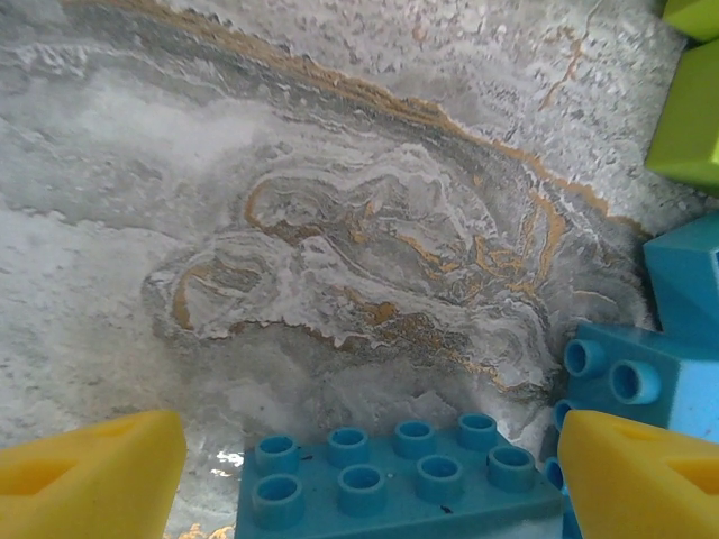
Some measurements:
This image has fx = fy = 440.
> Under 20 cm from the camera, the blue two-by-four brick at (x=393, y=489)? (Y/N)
Y
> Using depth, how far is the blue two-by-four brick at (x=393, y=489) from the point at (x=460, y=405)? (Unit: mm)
34 mm
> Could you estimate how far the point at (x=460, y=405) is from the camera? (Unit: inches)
4.5 in
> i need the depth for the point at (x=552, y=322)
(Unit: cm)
11.6 cm
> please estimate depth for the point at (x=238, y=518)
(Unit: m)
0.080 m
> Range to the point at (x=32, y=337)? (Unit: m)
0.091 m
